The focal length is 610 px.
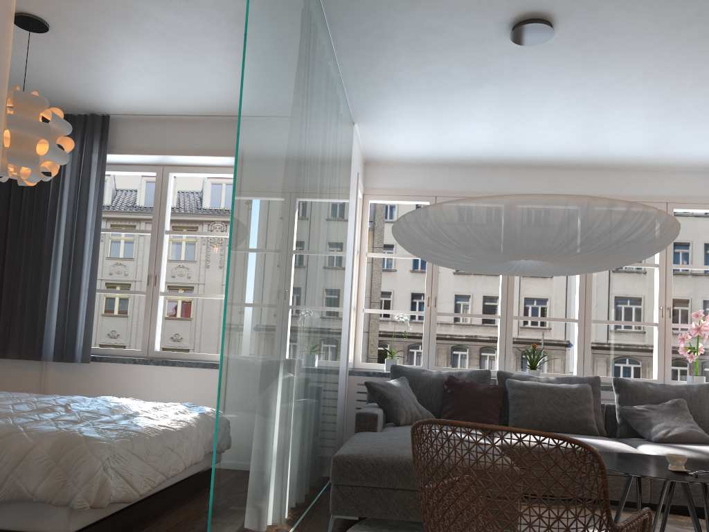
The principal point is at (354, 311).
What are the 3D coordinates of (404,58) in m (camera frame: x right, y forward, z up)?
(0.31, 3.82, 1.58)

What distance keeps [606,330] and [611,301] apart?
2.52 meters

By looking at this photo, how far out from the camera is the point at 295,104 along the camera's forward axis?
2763mm

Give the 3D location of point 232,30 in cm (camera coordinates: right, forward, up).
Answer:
(-72, 360, 166)

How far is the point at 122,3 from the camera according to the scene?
3.39m

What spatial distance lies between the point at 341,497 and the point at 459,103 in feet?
9.50

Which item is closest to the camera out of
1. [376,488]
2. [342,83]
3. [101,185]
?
[376,488]

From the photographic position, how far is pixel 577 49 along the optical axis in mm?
3603

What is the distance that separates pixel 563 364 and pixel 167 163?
54.7m

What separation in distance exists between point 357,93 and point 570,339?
180 ft

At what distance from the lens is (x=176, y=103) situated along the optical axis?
4.72 meters

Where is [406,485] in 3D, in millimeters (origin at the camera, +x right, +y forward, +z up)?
(261, 3099, -880)

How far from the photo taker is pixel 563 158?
5.45 m

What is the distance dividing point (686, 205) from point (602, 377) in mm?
1728

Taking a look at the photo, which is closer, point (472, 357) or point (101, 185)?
point (101, 185)

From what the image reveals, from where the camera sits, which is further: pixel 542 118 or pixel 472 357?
pixel 472 357

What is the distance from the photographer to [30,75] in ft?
14.3

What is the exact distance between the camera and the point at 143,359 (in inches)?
194

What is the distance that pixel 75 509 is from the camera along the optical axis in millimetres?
2344

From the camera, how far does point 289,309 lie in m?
2.84

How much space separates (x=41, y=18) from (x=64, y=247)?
72.4 inches

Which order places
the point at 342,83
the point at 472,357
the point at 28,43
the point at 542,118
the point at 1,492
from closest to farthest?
the point at 1,492 < the point at 28,43 < the point at 342,83 < the point at 542,118 < the point at 472,357

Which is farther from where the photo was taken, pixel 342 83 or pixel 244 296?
pixel 342 83
